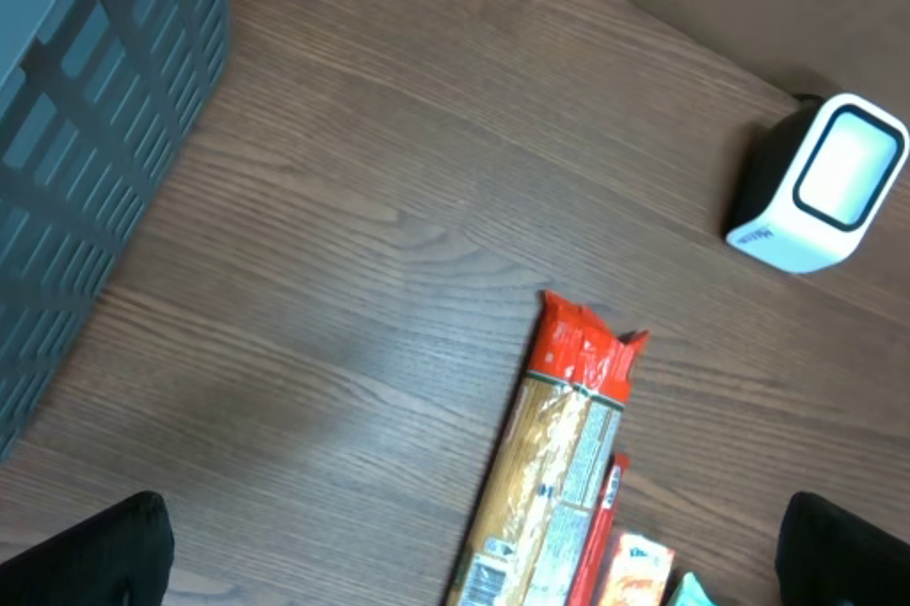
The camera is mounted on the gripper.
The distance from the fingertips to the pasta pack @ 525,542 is 13.4 inches.
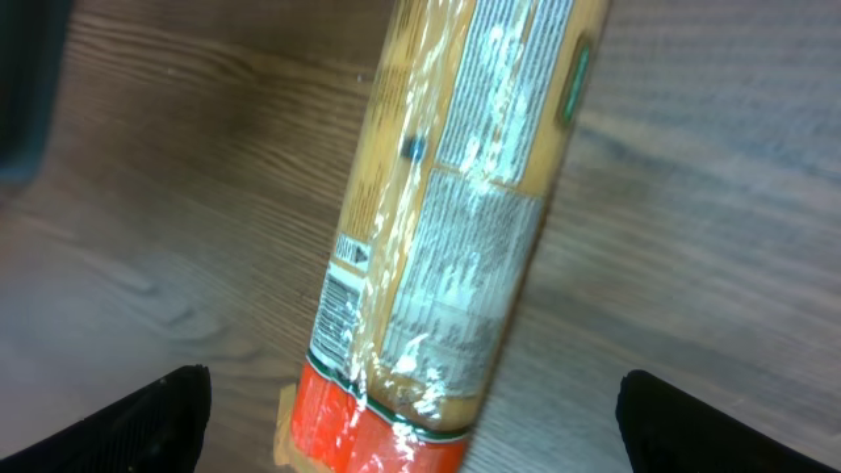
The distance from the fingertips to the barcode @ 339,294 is 3.9 inches.
